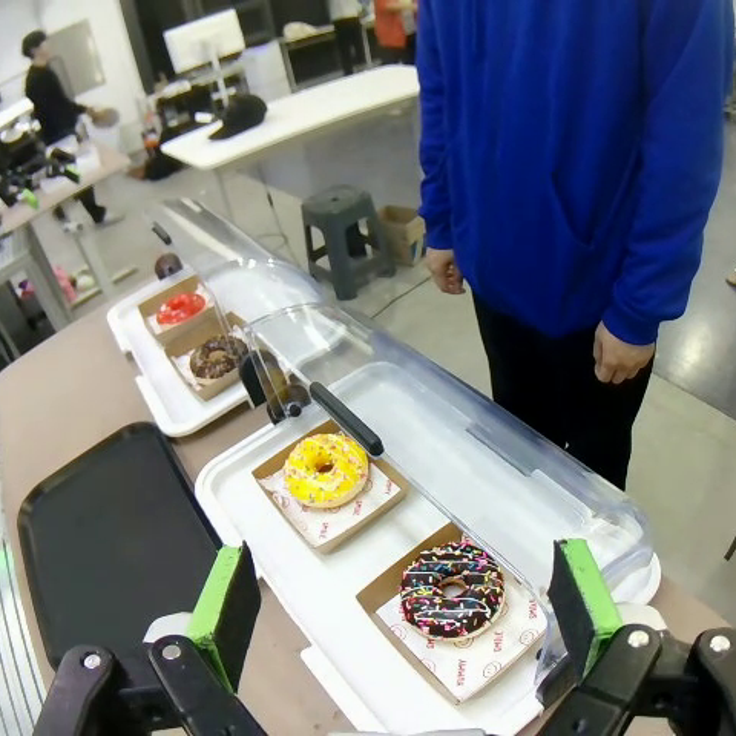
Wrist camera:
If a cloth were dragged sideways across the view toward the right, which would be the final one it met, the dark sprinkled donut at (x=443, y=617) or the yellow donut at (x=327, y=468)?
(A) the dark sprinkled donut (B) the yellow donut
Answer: A
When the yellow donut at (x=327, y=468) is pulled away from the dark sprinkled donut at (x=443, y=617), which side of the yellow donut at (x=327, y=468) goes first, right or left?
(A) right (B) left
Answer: B
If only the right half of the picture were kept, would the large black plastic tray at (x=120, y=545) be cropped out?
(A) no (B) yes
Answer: B
